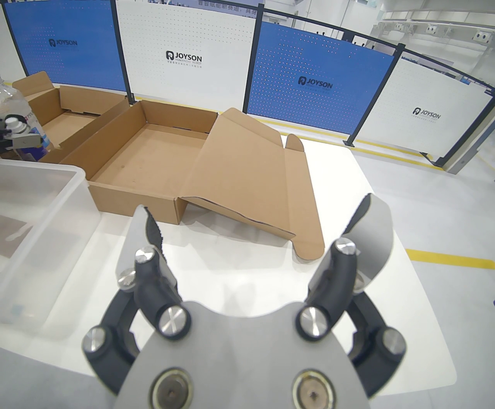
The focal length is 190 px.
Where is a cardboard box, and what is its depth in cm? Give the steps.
Pixel: (160, 157)
Opposite edges: (87, 140), (313, 194)
Size in the image = sqrt((313 - 87)^2 + (194 - 140)^2) = 232 px
Actual size ≈ 48.0 cm
Depth = focal length * actual size / size in the image = 190 * 48.0 / 232 = 39.3 cm
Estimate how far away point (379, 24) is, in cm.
211.3
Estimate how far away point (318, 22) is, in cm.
173.2
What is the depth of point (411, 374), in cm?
21.6
